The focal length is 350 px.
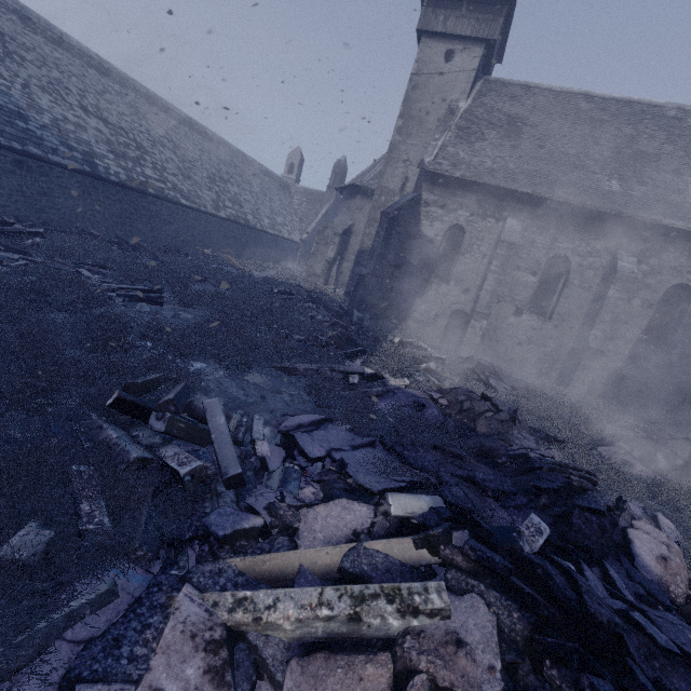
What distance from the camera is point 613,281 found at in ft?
42.2

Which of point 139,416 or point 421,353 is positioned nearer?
point 139,416

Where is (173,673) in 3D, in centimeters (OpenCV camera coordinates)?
(-90, 172, 181)

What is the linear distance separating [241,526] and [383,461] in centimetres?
206

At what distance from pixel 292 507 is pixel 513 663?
195cm

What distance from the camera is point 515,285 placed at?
14773 mm

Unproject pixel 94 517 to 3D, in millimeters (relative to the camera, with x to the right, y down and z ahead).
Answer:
(-1670, 1146, 2299)

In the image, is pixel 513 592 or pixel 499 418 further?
pixel 499 418

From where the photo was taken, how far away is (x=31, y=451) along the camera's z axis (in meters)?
2.88

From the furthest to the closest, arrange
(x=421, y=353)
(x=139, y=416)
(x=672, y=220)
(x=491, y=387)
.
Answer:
(x=672, y=220), (x=421, y=353), (x=491, y=387), (x=139, y=416)

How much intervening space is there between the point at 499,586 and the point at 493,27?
2171 cm

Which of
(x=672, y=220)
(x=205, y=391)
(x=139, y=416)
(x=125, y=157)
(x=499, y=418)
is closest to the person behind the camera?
(x=139, y=416)

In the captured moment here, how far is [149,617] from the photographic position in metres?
2.09

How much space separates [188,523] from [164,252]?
1726cm

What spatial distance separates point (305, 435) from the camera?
4480mm

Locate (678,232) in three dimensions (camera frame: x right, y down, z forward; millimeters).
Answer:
(12465, -4222, 12930)

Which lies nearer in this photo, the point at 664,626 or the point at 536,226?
the point at 664,626

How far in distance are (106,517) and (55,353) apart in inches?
125

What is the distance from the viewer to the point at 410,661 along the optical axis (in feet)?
6.59

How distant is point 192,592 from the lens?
2246 mm

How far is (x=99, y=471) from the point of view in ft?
8.80

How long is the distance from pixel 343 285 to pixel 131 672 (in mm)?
22787

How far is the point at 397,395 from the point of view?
645 cm
